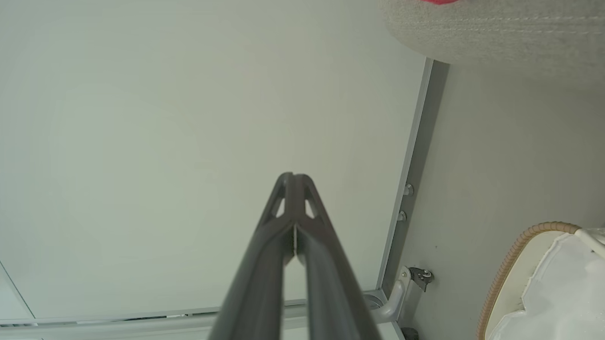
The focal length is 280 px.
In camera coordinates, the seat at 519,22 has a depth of 7.0 in.
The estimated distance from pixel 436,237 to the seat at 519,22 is 28.4 in.
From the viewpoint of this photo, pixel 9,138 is 23.0 in away.
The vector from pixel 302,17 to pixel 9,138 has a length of 28.6 in.
